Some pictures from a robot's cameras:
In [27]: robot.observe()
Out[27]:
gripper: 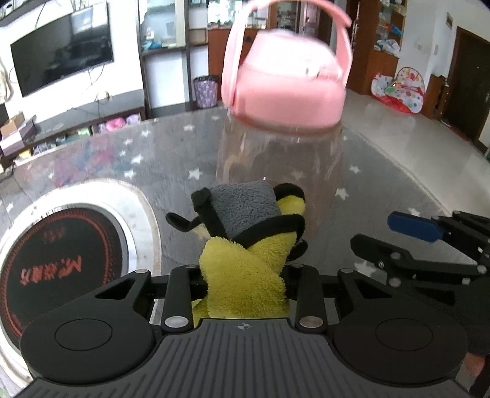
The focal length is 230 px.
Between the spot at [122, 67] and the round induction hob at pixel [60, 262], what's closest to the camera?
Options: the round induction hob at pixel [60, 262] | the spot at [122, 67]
the round induction hob at pixel [60, 262]
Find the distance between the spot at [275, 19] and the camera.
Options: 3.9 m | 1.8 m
1.8 m
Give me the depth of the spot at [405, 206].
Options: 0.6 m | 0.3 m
0.3 m
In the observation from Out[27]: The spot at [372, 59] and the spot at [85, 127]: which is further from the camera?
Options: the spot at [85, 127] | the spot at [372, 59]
the spot at [372, 59]
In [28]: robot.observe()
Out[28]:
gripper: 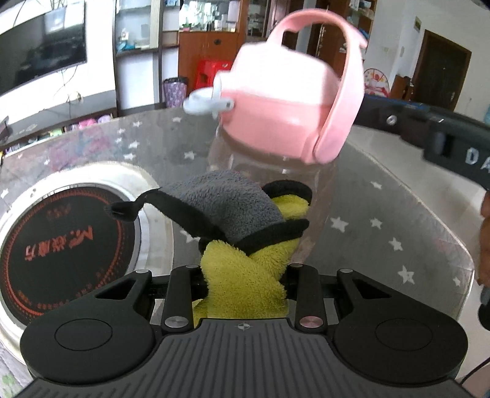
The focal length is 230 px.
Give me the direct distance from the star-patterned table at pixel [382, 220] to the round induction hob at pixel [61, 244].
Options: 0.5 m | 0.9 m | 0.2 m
0.5 m
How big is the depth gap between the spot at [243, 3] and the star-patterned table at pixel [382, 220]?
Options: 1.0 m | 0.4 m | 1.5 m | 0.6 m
1.5 m
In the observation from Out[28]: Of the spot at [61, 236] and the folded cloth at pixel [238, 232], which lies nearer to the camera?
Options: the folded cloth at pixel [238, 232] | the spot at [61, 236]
the folded cloth at pixel [238, 232]
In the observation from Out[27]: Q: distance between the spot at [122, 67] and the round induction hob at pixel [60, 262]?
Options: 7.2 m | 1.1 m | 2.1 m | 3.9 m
2.1 m
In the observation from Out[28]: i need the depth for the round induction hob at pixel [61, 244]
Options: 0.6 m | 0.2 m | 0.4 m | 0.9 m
0.2 m
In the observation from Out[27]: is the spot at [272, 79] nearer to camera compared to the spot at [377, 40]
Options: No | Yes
Yes
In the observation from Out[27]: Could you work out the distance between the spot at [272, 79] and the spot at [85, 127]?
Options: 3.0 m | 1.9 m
1.9 m
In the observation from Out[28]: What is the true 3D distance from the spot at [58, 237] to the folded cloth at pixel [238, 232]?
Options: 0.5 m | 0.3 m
0.3 m
